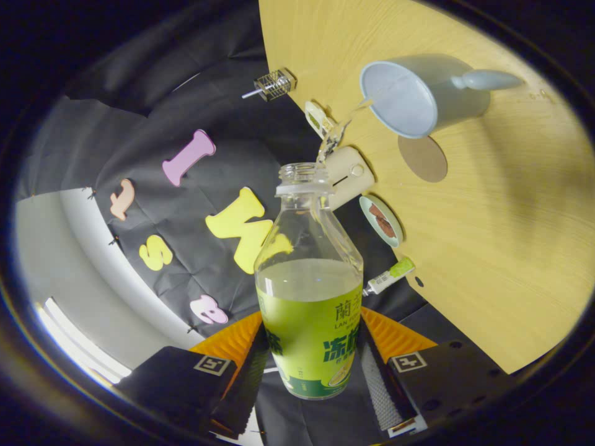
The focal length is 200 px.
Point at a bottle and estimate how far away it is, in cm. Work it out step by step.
Pixel: (309, 262)
Opposite edges: (255, 281), (362, 281)
Apparent span = 362 - 255 = 107 px
Physical span ≈ 5.7 cm
Depth = focal length · physical span / apparent span = 200 · 5.7 / 107 = 10.7 cm
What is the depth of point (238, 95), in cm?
61.3
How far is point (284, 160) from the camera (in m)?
0.73
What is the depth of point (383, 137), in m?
0.37
